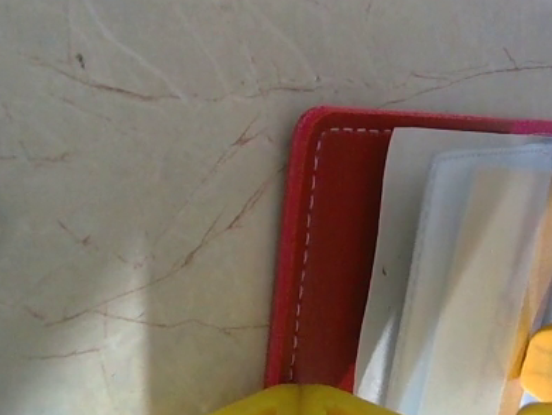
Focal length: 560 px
Looking at this photo, what's the depth of pixel [510, 357]?
Answer: about 0.129 metres
Looking at this photo, what's the depth of pixel [50, 315]?
Answer: about 0.068 metres
Looking at this photo, what's the depth of pixel [388, 302]?
Answer: about 0.102 metres
Looking at this photo, what's the depth of pixel [482, 213]?
Answer: about 0.111 metres
Looking at this photo, what's the depth of pixel [482, 211]?
Answer: about 0.111 metres
